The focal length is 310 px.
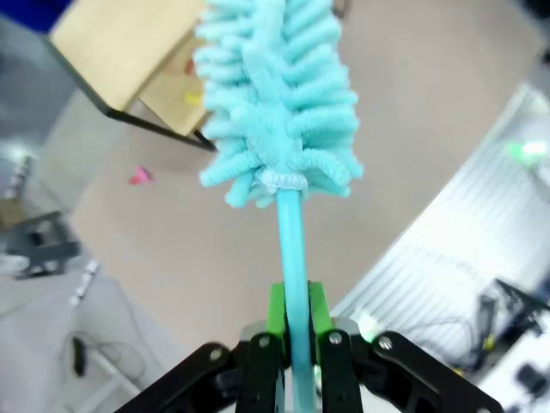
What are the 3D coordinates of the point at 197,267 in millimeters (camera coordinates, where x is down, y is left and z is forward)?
(119, 173, 649)

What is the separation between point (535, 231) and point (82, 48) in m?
1.087

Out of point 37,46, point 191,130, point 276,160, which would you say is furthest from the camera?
point 37,46

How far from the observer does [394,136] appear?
58.2 centimetres

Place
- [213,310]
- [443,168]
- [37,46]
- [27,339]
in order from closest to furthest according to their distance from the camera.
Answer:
1. [443,168]
2. [213,310]
3. [37,46]
4. [27,339]

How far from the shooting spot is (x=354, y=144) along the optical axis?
1.943 feet

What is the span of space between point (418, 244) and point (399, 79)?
1.324 ft

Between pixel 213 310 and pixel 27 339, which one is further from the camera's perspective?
pixel 27 339

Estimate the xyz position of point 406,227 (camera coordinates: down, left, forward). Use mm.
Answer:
(32, -260, 592)

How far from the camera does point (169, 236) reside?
65.1cm

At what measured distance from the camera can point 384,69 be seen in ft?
1.882

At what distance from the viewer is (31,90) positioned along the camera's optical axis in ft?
5.449

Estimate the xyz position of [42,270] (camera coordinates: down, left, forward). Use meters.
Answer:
(0.387, 1.544, 1.613)

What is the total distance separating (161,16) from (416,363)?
0.362m

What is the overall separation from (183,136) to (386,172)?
0.385 m

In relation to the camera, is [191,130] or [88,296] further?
[88,296]

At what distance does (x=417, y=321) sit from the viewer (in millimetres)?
736

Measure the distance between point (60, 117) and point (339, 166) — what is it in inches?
88.72

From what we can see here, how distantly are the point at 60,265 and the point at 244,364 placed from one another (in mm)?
2185

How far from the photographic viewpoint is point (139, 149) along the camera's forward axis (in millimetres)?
645

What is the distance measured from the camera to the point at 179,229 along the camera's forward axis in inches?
25.46

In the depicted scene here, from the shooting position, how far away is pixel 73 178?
1.702 m

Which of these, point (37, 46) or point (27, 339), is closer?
point (37, 46)
